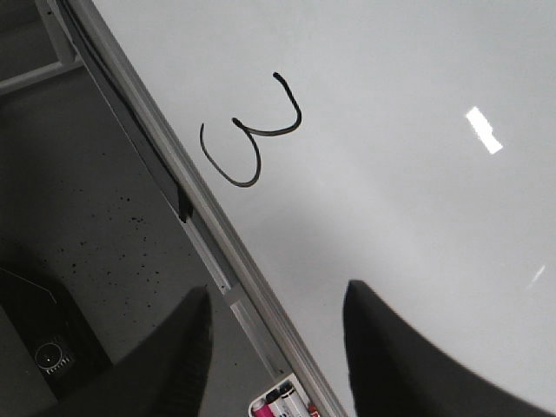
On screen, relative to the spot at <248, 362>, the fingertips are higher.
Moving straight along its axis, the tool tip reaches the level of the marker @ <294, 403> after 24cm.
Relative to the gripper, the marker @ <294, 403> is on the right.
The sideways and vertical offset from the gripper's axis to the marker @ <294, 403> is 2cm to the right and 28cm down.
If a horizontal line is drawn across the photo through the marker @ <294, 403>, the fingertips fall above it.
